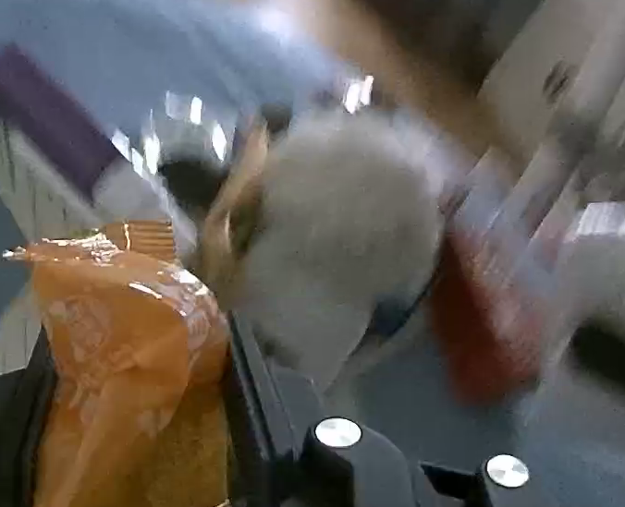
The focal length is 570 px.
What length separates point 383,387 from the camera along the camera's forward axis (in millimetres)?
236

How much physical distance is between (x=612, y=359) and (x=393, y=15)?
9.564 ft

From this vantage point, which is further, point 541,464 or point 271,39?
point 271,39

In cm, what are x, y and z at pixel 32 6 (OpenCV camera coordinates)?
(-14.0, -12.9, 24.9)

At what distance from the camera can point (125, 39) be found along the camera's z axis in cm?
28.0

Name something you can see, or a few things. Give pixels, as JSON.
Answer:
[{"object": "orange plastic wrapper", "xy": [130, 404]}]

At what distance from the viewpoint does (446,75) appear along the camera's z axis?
2.760 meters

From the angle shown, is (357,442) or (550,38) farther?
(550,38)

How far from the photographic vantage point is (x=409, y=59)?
8.484 feet

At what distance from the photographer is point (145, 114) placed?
0.840 feet

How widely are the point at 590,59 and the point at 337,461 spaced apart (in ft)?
3.162

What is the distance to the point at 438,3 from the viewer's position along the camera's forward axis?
2677 millimetres

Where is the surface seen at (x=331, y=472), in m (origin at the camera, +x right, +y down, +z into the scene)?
(0.004, 0.031, 0.077)

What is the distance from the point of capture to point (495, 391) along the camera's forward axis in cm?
25.5

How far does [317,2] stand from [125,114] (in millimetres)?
2394

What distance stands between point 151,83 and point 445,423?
0.217m

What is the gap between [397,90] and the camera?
7.258ft
